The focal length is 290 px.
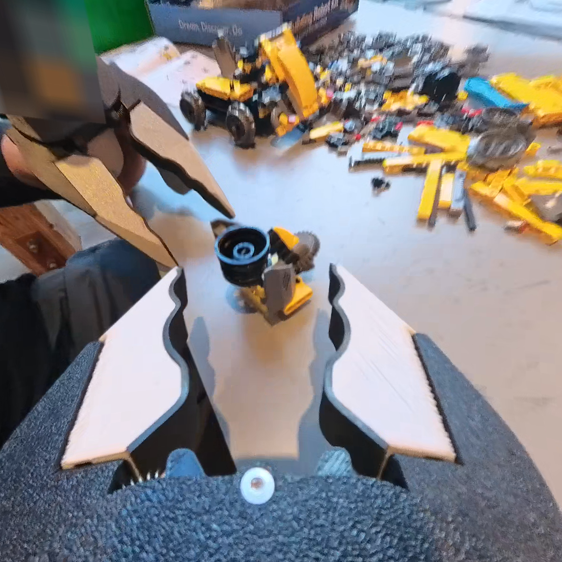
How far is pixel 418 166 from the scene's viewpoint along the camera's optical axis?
0.914 ft

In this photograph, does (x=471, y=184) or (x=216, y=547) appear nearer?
(x=216, y=547)

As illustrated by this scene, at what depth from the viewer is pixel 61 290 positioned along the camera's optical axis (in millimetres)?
321

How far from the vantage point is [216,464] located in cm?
14.4

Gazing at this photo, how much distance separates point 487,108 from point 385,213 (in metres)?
0.170

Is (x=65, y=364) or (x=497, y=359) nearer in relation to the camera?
(x=497, y=359)

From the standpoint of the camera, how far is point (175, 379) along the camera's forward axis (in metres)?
0.073

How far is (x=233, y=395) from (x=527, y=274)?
201 millimetres

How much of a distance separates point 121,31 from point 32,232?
0.763 meters

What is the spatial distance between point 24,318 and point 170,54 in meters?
0.485

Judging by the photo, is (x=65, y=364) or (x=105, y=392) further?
(x=65, y=364)

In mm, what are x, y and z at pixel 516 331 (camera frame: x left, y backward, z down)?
(-134, -178, 30)

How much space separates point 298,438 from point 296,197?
0.197m

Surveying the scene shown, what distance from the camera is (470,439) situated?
0.212ft

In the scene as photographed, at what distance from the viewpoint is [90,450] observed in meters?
0.056

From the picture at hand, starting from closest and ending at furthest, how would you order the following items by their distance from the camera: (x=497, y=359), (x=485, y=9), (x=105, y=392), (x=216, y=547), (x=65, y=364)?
(x=216, y=547) → (x=105, y=392) → (x=497, y=359) → (x=65, y=364) → (x=485, y=9)

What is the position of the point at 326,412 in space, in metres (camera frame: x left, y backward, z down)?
(-0.011, -0.074, 0.034)

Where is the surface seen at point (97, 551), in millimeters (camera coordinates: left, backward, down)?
(27, -39, 40)

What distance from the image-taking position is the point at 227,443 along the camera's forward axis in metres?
0.146

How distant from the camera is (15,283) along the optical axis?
299 mm

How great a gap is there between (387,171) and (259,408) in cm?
23.6

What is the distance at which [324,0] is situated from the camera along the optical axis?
49.1 cm

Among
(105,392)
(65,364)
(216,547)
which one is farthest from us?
(65,364)
